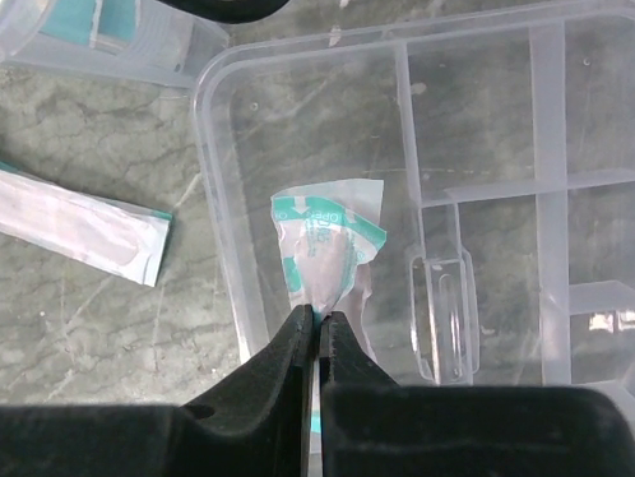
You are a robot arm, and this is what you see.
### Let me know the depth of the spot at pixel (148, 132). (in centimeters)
20 centimeters.

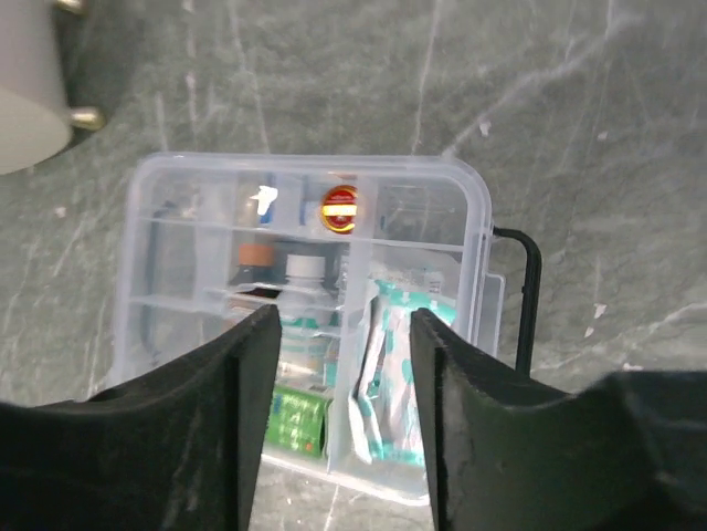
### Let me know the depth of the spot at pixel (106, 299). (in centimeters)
44 centimeters.

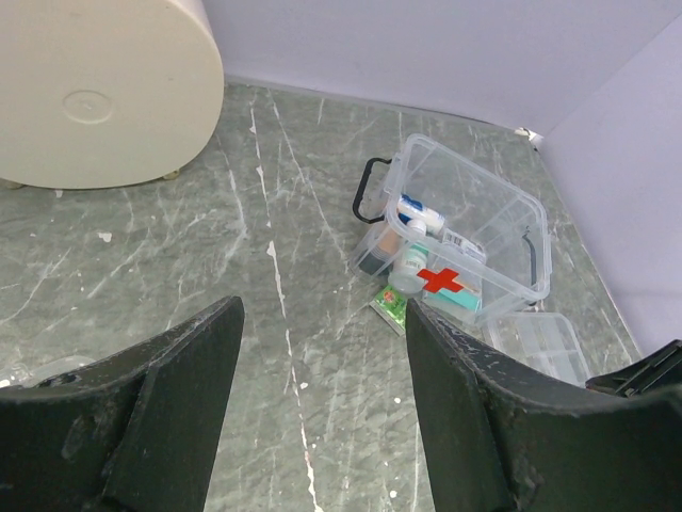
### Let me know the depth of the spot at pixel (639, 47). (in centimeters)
74 centimeters.

